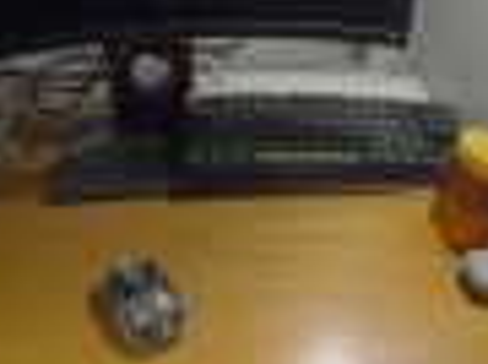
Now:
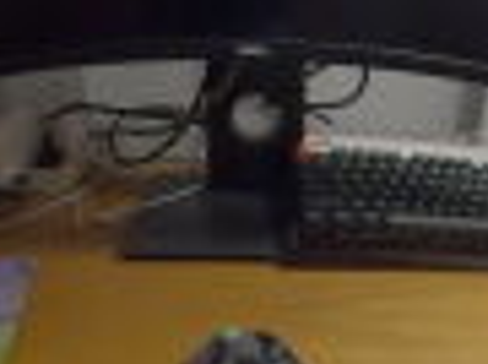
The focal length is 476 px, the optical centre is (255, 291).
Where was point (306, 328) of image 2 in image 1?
[187, 252]
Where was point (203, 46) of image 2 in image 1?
[102, 33]
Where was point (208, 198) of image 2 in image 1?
[116, 141]
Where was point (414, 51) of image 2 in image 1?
[275, 20]
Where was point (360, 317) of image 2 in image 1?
[231, 241]
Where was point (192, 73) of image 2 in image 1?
hidden
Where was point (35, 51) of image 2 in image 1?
out of view
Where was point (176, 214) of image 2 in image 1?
[90, 159]
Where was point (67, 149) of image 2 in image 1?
out of view
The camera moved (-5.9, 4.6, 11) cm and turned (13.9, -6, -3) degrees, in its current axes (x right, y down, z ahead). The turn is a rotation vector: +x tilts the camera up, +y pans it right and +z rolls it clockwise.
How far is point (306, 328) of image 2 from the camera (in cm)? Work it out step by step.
Match in image 1: (187, 252)
Lens distortion: small
Corrected for the turn = (187, 252) rotated by (-13.9, 6, 3) degrees = (236, 366)
Parallax in x = 236 − 306 = -70 px
Pixels from centre = 236 − 255 = -19 px
Depth = (focal length × move right − pixels from centre × move ahead) / parallax = (476 × (-5.9) − (-19) × 11) / (-70) = (-2808.4 − (-209)) / (-70) = -2599.4 / (-70) = 37.1 cm
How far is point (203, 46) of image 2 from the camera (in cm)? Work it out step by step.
Match in image 1: (102, 33)
Lens distortion: too large to triangulate
Depth by eye ≈ 34.8 cm
